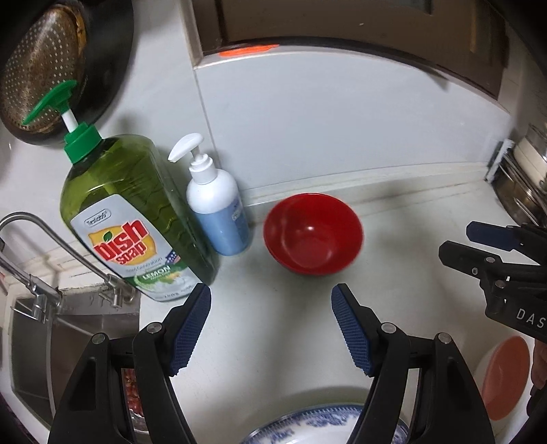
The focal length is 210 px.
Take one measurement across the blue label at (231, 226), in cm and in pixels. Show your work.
True size ≈ 5.0 cm
Edges: (208, 236), (246, 221)
Size in pixels = √((246 − 208)² + (236 − 221)²) = 41 px
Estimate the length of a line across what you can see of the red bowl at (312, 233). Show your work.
True size ≈ 11.5 cm
Edges: (263, 229), (362, 238)
Size in pixels = √((362 − 263)² + (238 − 229)²) = 99 px
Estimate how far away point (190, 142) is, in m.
0.16
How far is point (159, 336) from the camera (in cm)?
6.8
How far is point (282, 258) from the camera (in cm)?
24.6
